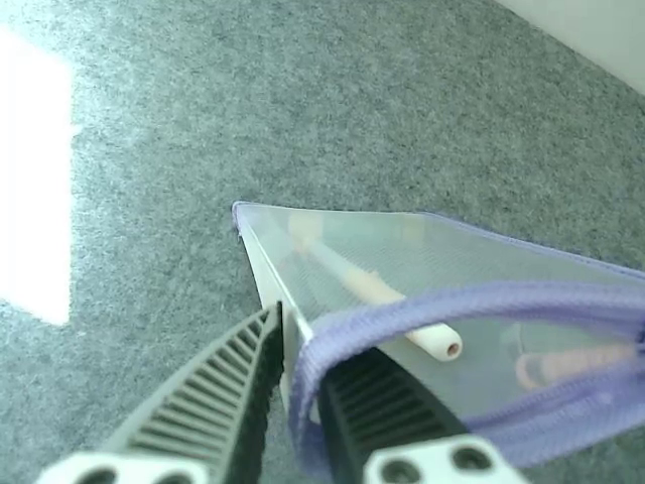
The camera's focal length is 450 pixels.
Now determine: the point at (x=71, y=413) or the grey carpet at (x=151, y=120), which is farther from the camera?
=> grey carpet at (x=151, y=120)
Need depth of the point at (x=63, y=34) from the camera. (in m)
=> 0.300
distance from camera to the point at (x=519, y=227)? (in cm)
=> 35.1
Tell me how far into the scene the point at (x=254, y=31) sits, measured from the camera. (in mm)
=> 340
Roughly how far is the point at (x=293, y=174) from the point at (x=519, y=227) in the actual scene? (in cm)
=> 17.9
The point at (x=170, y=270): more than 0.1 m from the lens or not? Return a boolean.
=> true
